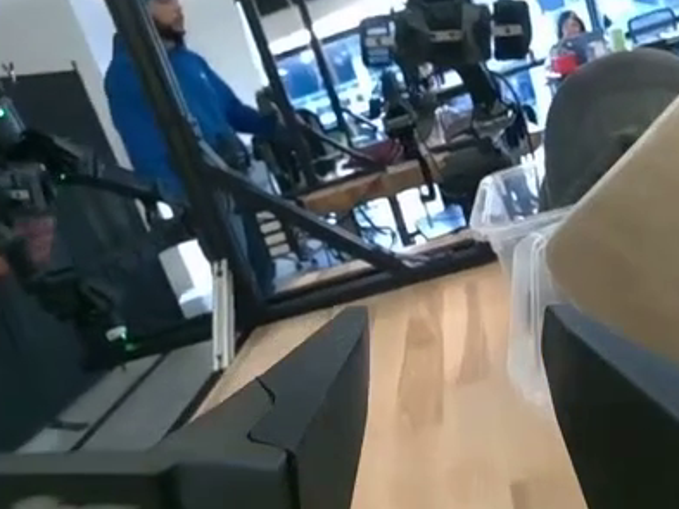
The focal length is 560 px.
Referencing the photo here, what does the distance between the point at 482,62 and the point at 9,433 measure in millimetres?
3106

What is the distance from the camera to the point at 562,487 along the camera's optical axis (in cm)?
33.1

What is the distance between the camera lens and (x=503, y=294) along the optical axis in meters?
0.626

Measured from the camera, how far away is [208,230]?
30.97 inches

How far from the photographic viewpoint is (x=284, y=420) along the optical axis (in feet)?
0.212

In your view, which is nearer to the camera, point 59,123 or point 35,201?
point 35,201

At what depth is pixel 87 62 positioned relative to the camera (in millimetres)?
3614

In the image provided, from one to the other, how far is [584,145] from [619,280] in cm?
25.5

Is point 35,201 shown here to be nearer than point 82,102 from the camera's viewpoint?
Yes

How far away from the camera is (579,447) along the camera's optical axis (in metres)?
0.086

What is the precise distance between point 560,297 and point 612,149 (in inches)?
9.08

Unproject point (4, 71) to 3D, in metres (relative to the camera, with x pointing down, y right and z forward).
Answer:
(-0.957, -1.726, 3.143)

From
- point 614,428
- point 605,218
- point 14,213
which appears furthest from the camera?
point 14,213

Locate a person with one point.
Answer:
(208, 97)

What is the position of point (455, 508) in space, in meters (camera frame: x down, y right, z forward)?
(0.161, 0.074, 0.352)

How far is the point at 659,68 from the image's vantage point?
1.406ft

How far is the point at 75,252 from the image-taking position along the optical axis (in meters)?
0.861

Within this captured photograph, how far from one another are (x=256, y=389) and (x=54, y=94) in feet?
12.360
